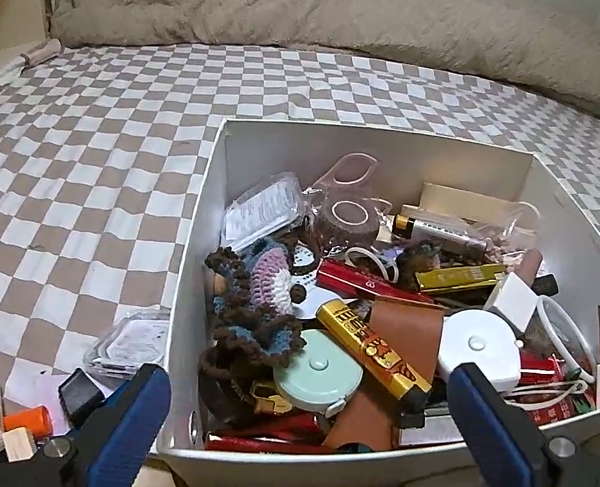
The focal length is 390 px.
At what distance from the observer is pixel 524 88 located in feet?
2.760

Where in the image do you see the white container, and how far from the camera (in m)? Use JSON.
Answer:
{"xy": [372, 136], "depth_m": 0.317}

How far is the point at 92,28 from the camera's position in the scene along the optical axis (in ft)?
2.236

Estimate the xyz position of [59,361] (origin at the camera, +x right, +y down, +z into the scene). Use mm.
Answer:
(-179, 85, 234)

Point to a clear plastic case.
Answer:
(129, 342)

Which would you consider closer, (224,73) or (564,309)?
(564,309)

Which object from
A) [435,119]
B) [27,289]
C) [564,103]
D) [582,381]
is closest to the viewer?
[582,381]

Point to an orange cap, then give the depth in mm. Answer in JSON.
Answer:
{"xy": [29, 420], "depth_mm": 174}

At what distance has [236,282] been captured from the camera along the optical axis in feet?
0.699

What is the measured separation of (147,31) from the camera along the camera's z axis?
71.3 cm

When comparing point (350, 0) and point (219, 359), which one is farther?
point (350, 0)

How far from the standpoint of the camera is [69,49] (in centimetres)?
69.0

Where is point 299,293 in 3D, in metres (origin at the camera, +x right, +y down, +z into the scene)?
(0.000, 0.029, 0.225)

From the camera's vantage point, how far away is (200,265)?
220 millimetres

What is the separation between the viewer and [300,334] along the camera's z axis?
20.5cm

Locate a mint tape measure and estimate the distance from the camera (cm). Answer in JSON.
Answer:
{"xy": [317, 376], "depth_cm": 19.2}

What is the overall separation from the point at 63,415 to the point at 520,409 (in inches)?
9.66

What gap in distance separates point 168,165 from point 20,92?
0.412 meters

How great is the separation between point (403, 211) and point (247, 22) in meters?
0.675

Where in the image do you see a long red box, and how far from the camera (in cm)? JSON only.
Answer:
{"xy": [266, 440], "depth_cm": 18.5}

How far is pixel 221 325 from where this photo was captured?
0.653 ft

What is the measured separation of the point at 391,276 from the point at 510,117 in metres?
0.635

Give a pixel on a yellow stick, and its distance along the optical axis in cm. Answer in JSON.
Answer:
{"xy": [372, 354], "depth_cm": 19.3}
